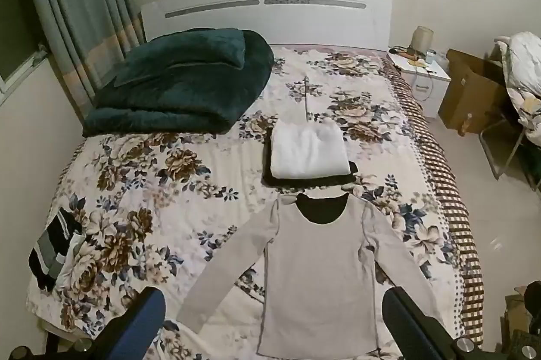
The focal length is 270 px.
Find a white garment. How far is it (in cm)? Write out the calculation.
Position in the image: (309, 149)
Endpoints: (271, 149), (345, 149)
Apparent span = 345 - 271 = 74 px
Actual span ~ 23.8 cm
Distance from the camera = focal length * actual span / apparent span = 270 * 23.8 / 74 = 86.8 cm
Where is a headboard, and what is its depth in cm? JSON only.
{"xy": [288, 13], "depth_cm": 137.6}
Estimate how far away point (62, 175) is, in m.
0.908
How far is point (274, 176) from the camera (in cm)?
81.2
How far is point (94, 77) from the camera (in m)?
1.133
